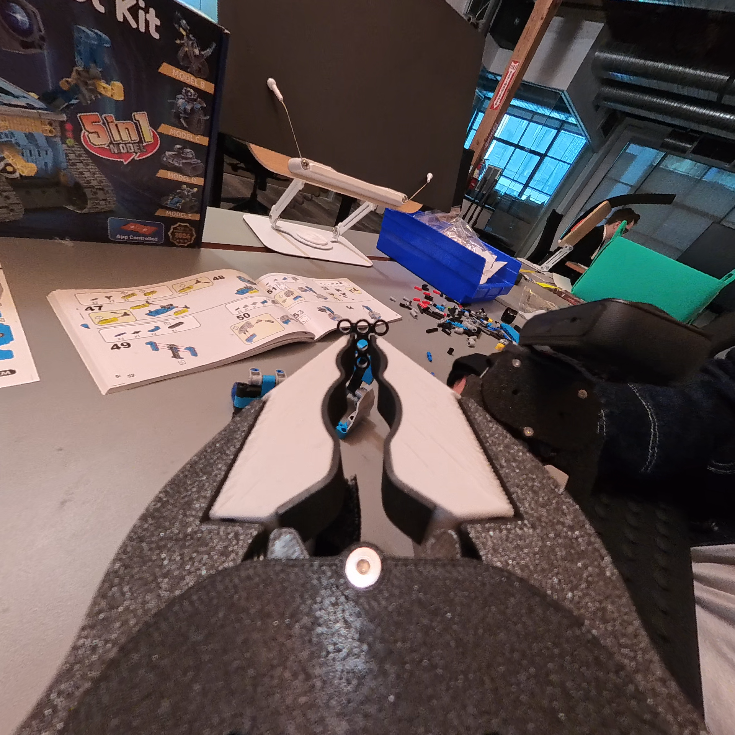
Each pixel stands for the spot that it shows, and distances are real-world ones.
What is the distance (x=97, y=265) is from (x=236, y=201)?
8.237 ft

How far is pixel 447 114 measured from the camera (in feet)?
1.809

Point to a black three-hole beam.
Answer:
(362, 327)

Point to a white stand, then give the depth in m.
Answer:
[305, 239], 0.578 m

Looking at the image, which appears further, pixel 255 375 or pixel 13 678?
pixel 255 375

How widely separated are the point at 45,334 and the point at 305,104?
0.403m

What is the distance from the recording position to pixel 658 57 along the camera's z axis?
3687mm

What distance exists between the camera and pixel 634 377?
131 millimetres

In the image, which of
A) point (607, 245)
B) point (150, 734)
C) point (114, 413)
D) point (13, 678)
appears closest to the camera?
point (150, 734)

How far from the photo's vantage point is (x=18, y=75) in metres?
0.233

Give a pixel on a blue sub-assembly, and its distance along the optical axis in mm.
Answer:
(254, 387), 209 mm

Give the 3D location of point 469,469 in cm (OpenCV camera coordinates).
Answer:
(2.4, 2.4, 7.3)

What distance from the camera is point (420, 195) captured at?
573 mm

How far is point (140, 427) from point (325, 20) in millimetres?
525

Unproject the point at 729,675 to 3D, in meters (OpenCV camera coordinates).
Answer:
(0.233, 0.198, 0.198)

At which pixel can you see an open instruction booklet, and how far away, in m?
(206, 318), 0.293 m

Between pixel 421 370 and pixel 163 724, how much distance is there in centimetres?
9.3

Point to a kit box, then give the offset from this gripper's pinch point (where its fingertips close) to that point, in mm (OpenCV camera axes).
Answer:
(103, 119), offset (-237, -208, 124)

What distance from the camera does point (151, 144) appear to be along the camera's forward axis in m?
0.309

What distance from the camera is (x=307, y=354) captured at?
323mm

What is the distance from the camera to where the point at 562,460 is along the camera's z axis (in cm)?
18.8

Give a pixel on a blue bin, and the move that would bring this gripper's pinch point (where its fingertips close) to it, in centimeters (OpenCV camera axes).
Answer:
(445, 254), offset (16.0, -21.5, 47.6)

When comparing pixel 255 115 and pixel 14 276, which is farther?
pixel 255 115
